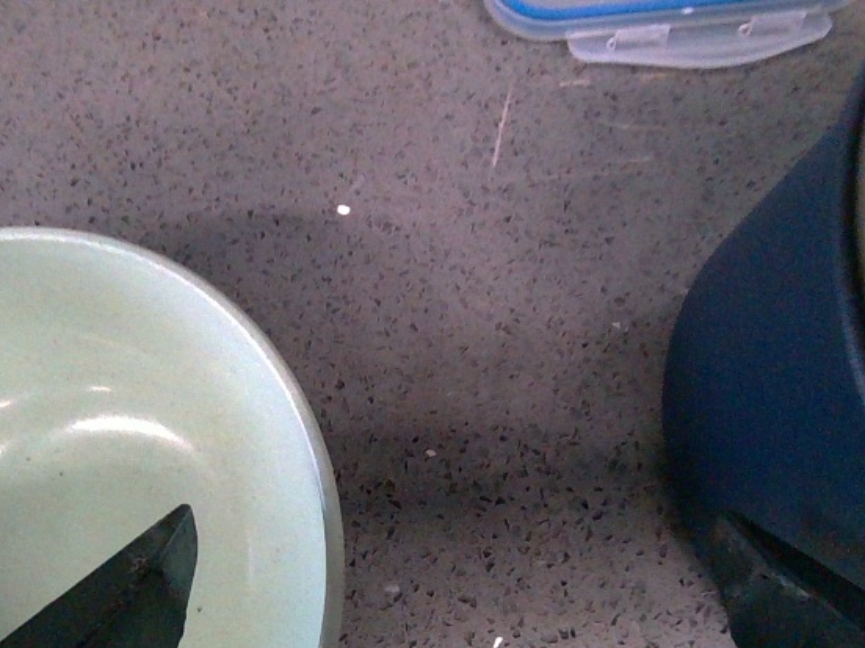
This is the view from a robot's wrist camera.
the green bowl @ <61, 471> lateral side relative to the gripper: Left.
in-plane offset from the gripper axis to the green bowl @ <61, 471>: Left: 0.090 meters / down: 0.027 meters.
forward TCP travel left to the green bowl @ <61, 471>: 0.047 meters.
